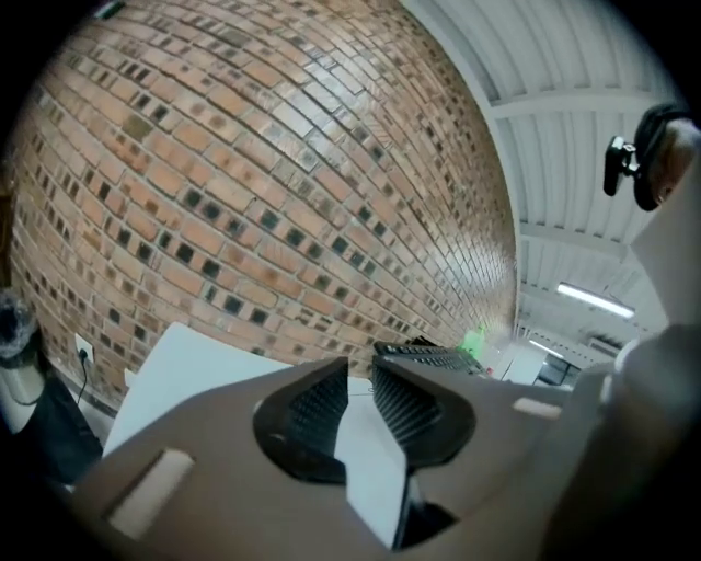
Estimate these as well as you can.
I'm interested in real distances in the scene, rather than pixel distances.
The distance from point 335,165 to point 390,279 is 42 cm.
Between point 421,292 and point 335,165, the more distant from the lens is point 421,292.
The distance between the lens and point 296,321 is 48 cm.
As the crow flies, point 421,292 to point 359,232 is 42 cm.
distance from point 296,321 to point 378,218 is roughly 42 cm
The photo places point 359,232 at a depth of 50 cm.
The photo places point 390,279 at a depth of 61 cm.
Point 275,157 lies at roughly 33 cm from the camera.
